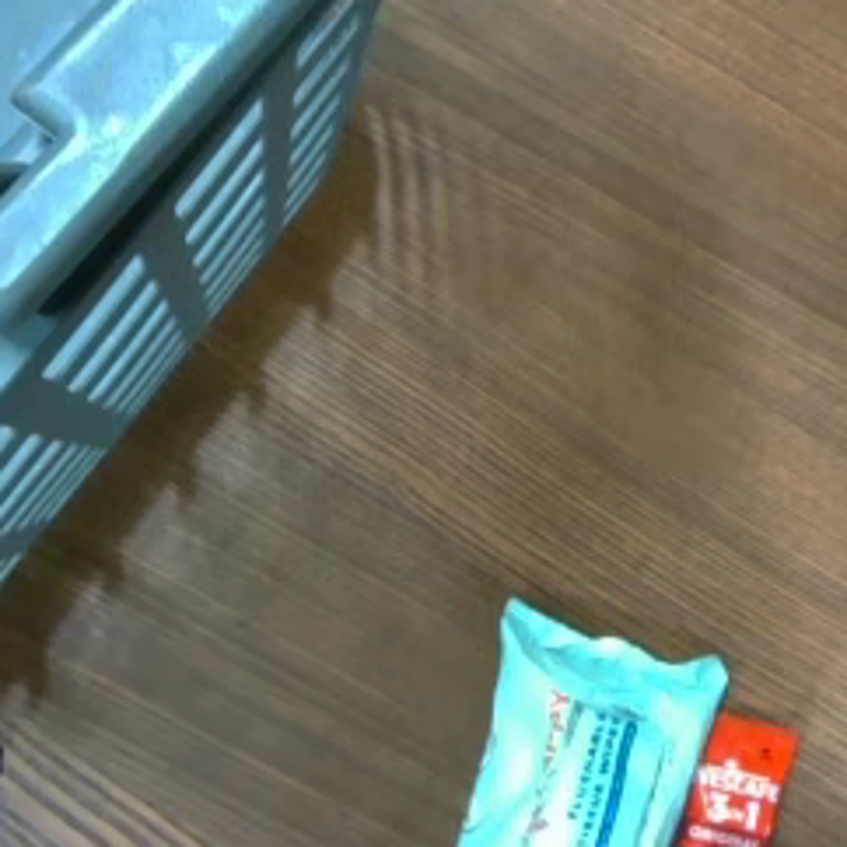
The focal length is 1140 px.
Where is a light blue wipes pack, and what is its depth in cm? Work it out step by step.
Pixel: (603, 715)
Edge pixels: (481, 776), (672, 833)
Span in the image = √((672 − 481)² + (833 − 776)²) = 199 px
Physical span ≈ 6.4 cm
Depth = focal length × physical span / span in the image = 1140 × 6.4 / 199 = 36.7 cm
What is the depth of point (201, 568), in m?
0.370
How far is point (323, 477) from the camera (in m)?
0.383
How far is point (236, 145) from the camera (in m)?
0.219
